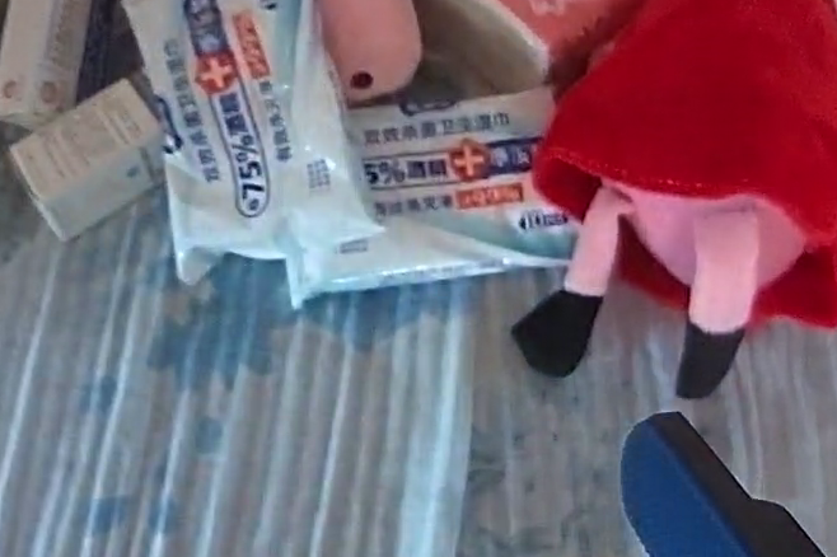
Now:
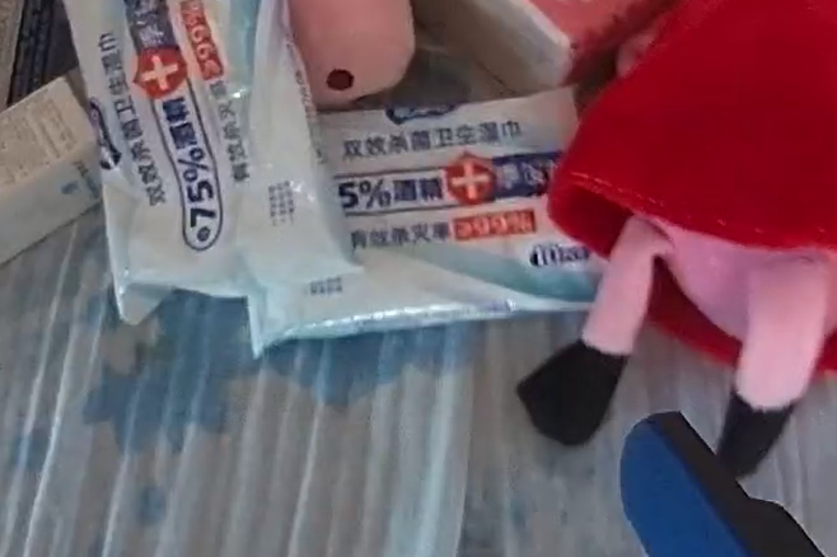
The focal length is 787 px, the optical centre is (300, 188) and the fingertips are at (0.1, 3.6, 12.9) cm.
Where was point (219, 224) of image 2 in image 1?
[266, 196]
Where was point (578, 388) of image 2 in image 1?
[563, 332]
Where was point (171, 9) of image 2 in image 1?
[225, 21]
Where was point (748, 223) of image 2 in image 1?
[691, 181]
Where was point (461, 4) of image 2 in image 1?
[458, 19]
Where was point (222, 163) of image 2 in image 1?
[268, 147]
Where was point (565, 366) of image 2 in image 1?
[551, 312]
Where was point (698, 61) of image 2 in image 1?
[652, 57]
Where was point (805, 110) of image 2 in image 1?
[735, 92]
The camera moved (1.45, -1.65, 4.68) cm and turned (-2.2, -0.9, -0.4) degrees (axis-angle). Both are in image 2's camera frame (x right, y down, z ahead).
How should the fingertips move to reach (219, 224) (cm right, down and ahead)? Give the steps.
In image 1: (266, 196)
Lens distortion: small
With the camera's turn undone = (266, 196) rotated by (2.2, 0.9, 0.4) degrees = (278, 166)
Disparity in x = 278 - 219 = 59 px
Pixels from centre = 278 - 300 = -22 px
Depth = (focal length × move right - pixels from centre × move ahead) / disparity = (787 × 1.45 - (-22) × 4.68) / 59 = (1141.15 - (-102.96)) / 59 = 1244.11 / 59 = 21.1 cm
Right of the camera = (x - centre x) × depth / focal length = (219 - 300) × 21.1 / 787 = -2.2 cm
Down from the camera = (y - centre y) × depth / focal length = (224 - 188) × 21.1 / 787 = 1.0 cm
From the fingertips = (right, down, depth) - fingertips = (-2.2, 1.0, 21.1) - (0.1, 3.6, 12.9) = (-2.3, -2.6, 8.2) cm
Between the fingers? no
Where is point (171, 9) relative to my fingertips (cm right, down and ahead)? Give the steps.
In image 1: (225, 21)
Lens distortion: small
With the camera's turn undone = (225, 21) rotated by (2.2, 0.9, 0.4) degrees = (238, -11)
Disparity in x = 238 - 171 = 67 px
Pixels from centre = 238 - 300 = -62 px
Depth = (focal length × move right - pixels from centre × move ahead) / disparity = (787 × 1.45 - (-62) × 4.68) / 67 = (1141.15 - (-290.16)) / 67 = 1431.31 / 67 = 21.4 cm
Right of the camera ≈ -3.6 cm
Down from the camera ≈ -5.0 cm
From the fingertips = (right, down, depth) - fingertips = (-3.6, -5.0, 21.4) - (0.1, 3.6, 12.9) = (-3.7, -8.6, 8.5) cm
Between the fingers? no
